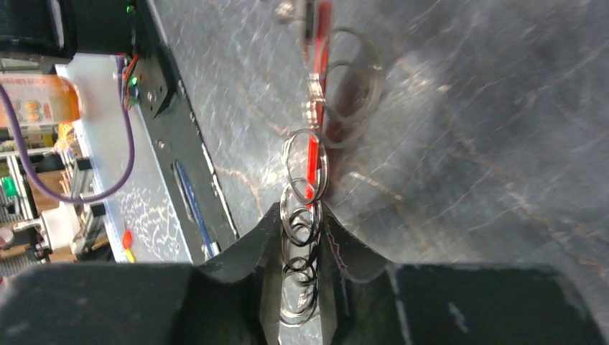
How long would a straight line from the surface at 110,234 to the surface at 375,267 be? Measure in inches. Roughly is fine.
Estimated: 30 in.

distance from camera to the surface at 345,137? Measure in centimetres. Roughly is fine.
Looks like 18 cm.

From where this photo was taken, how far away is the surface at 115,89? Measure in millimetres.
I'd say 452 mm.

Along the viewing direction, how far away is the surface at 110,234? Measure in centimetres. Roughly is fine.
68 cm, roughly.

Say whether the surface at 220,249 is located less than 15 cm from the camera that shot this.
No.

